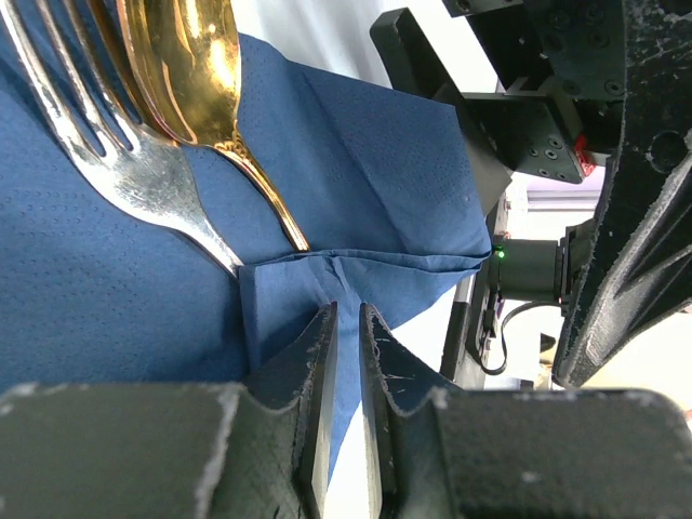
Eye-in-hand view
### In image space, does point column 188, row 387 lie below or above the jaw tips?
Below

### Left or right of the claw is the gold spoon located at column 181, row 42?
Left

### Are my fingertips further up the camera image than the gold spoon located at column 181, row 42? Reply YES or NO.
NO

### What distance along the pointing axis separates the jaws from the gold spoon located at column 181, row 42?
0.009 m

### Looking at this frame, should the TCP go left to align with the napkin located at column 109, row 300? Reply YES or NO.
YES

